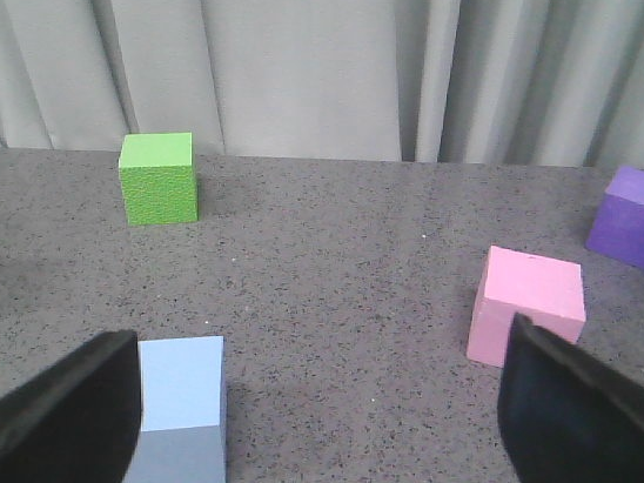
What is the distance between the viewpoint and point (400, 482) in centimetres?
33.5

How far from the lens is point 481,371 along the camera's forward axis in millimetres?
402

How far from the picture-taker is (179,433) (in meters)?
0.289

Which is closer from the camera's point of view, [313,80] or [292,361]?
[292,361]

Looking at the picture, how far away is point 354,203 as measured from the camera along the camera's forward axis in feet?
1.860

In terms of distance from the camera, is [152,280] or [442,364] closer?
[442,364]

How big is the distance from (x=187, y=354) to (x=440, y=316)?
205 mm

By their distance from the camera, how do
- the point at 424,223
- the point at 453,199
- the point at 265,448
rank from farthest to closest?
the point at 453,199 → the point at 424,223 → the point at 265,448

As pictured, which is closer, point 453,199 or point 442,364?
point 442,364

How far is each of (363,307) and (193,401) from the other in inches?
7.16

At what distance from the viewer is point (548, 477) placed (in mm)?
90

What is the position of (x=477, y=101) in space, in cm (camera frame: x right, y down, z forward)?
(16.9, -15.2, 62.7)

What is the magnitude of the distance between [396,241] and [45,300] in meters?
0.292

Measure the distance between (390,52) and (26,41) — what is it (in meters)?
0.350

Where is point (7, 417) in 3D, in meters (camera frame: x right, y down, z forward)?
(-0.038, 0.021, 0.071)

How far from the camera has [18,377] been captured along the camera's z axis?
1.258 ft

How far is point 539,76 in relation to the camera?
0.636 metres

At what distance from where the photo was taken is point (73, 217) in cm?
52.8

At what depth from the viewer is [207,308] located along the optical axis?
1.450 ft

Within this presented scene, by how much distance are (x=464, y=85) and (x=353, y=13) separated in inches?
6.06

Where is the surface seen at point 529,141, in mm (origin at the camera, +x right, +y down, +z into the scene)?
(242, -117, 675)

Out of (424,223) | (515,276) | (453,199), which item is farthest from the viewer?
(453,199)

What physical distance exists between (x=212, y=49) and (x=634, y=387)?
565 mm
